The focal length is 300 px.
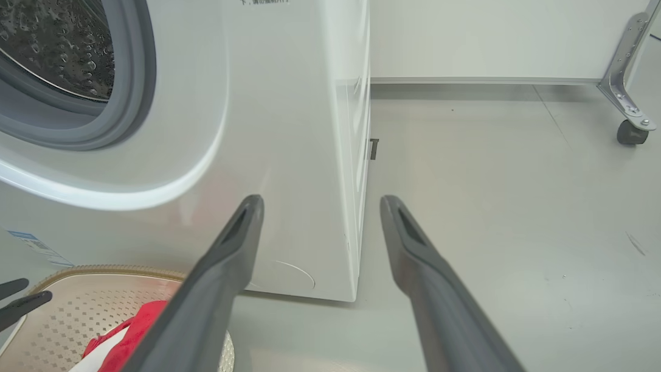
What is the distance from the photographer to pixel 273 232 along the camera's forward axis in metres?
0.33

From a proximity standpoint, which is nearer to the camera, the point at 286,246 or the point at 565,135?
the point at 286,246

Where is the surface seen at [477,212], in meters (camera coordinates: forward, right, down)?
(0.584, 0.276, 0.049)

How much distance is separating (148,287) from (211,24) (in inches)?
13.76

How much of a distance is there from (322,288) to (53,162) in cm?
37.1

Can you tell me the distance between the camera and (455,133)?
76.9 cm

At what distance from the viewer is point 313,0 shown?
172 mm

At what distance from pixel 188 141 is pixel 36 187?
0.819 feet

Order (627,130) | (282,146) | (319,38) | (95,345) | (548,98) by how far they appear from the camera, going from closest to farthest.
(319,38) < (282,146) < (95,345) < (627,130) < (548,98)

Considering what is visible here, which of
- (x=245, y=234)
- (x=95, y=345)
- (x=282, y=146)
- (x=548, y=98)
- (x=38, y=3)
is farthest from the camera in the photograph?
(x=548, y=98)

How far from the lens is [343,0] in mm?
225

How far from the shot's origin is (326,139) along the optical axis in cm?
23.6

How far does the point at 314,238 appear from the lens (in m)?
0.33

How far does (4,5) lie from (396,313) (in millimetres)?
746

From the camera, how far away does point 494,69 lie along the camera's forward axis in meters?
0.76

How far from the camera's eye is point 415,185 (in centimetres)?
64.9

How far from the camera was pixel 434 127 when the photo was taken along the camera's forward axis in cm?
79.3

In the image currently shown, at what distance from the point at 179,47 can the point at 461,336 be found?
0.807ft

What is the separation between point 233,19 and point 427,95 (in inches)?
32.37

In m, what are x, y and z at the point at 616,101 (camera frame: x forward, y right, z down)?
(0.699, 0.645, -0.190)

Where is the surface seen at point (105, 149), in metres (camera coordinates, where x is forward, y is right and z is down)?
(0.300, -0.238, -0.039)

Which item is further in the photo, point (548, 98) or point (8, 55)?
point (548, 98)

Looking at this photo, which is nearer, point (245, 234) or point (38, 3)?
point (245, 234)
